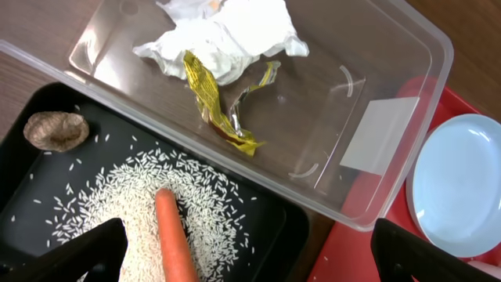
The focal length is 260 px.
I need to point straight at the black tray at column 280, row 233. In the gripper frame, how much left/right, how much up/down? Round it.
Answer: Right 3 cm / down 15 cm.
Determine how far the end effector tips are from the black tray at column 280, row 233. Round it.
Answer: Roughly 21 cm.
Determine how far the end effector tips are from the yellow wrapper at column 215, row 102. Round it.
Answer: Roughly 15 cm.
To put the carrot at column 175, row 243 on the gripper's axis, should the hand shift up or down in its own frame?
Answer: Down.
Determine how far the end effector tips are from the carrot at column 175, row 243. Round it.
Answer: Roughly 17 cm.
